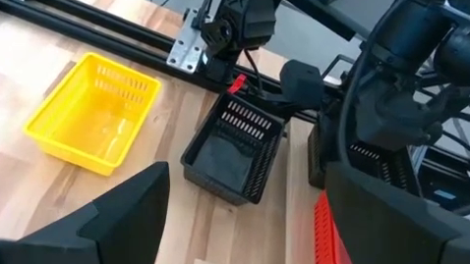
- Tapping the red basket located at column 331, row 255 on its left edge sends it which way, toward the centre or away from the centre of the image?
= away from the centre
- If I poke the yellow basket located at column 83, row 127 on its left side, will it slide toward the centre of the photo?
= yes
